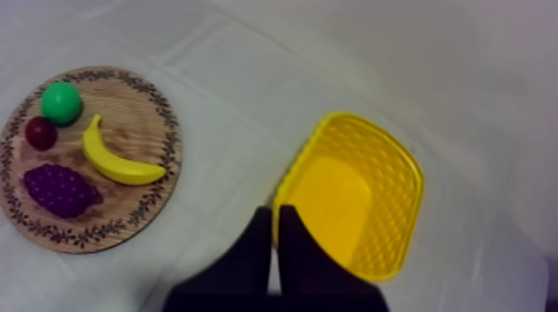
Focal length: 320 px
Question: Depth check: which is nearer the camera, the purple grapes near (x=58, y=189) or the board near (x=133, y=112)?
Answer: the purple grapes

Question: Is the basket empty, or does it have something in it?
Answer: The basket is empty.

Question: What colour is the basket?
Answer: Bright yellow

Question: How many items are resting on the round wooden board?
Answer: Four

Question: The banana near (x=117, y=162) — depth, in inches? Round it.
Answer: about 15 inches

